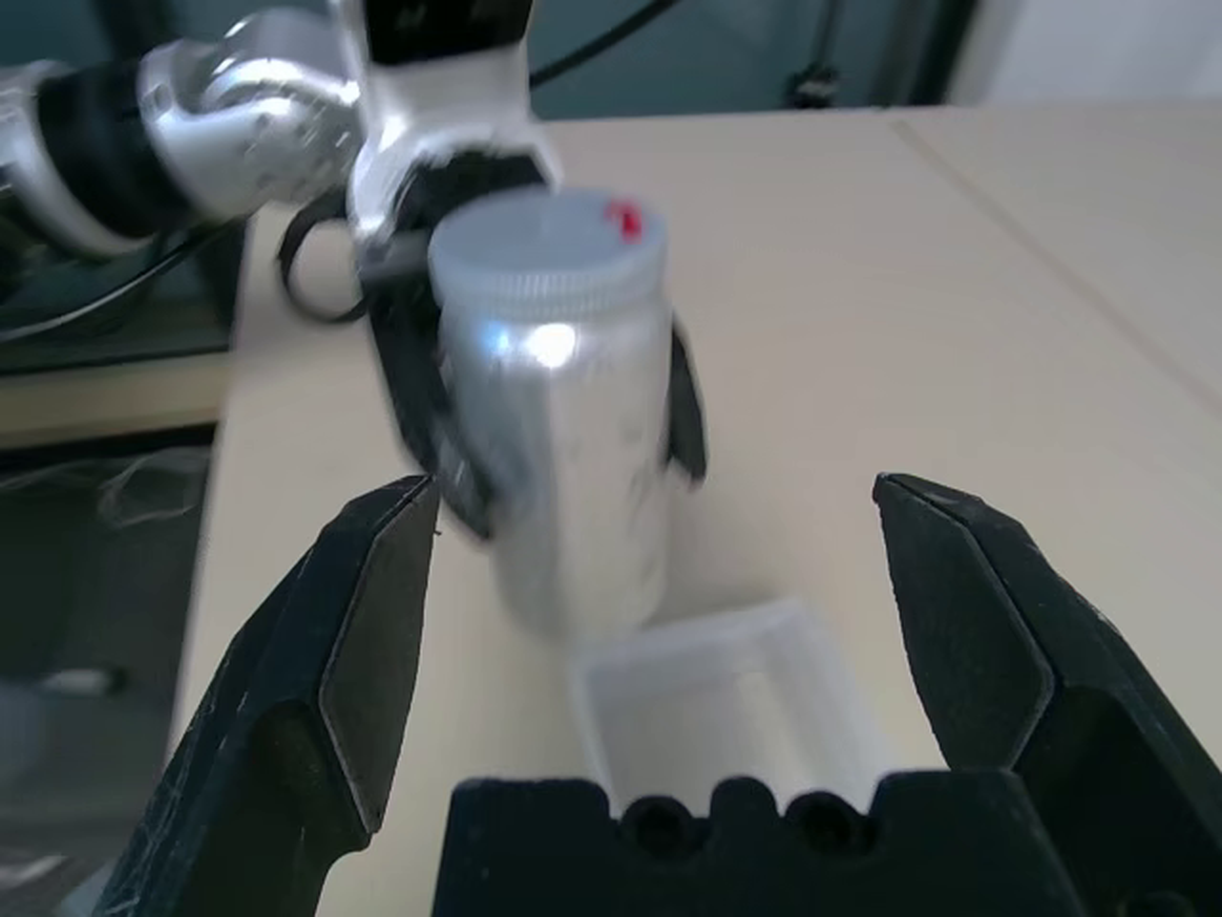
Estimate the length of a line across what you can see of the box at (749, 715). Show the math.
Real size ≈ 11.1 cm
Edges: (590, 746), (857, 695)
Size in the image = √((857 − 590)² + (746 − 695)²) = 272 px
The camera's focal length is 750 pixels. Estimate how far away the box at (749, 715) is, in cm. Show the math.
Distance = focal length × real size ÷ size in the image = 750 × 11.1 ÷ 272 = 30.6 cm
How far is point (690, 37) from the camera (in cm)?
142.2
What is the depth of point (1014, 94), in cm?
143.7
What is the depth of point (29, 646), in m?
1.11
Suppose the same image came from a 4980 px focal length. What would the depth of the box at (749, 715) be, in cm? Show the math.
Distance = focal length × real size ÷ size in the image = 4980 × 11.1 ÷ 272 = 203.2 cm
